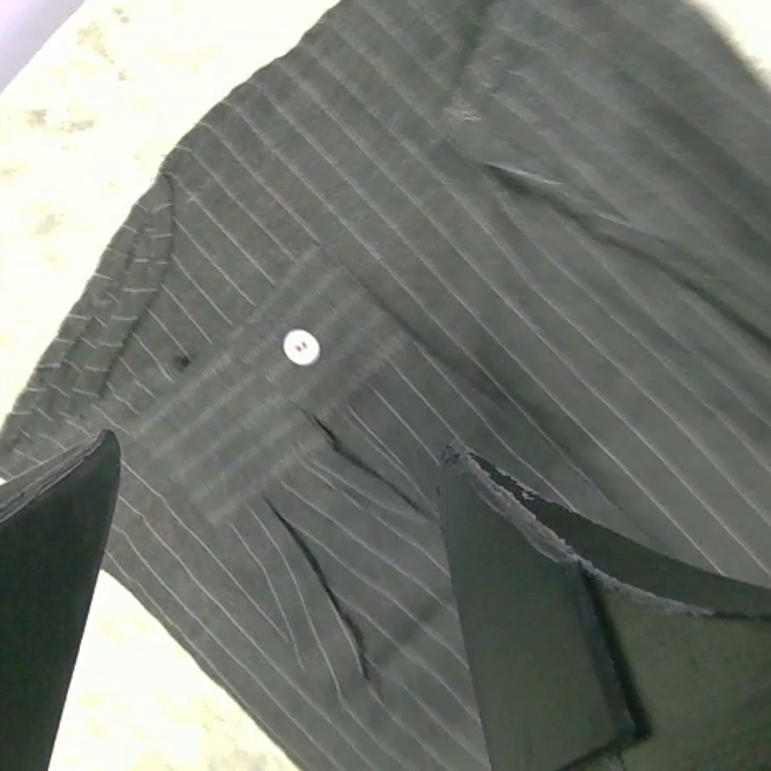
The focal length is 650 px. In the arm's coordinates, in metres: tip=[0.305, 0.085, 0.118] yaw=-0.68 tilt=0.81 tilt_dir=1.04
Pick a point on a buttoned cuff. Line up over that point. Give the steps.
Buttoned cuff: at (304, 344)
Going straight down, the gripper lands at: (332, 402)
Gap right in the picture: about -0.010 m
Gap up in the picture: about 0.022 m
Picture right, in the arm's axes = (cos(yaw), sin(yaw)) = (cos(-0.68), sin(-0.68)) = (0.778, -0.629)
Picture up, in the arm's axes = (-sin(yaw), cos(yaw)) = (0.629, 0.778)
Move = gap right * picture right + gap up * picture up = -0.010 * (0.778, -0.629) + 0.022 * (0.629, 0.778) = (0.006, 0.023) m
Goal = tip + move = (0.305, 0.085) + (0.006, 0.023) = (0.311, 0.108) m
Distance to move = sqrt(0.006^2 + 0.023^2) = 0.024 m
Lined up before moving (within 0.02 m)? 0.024 >= 0.02, so no
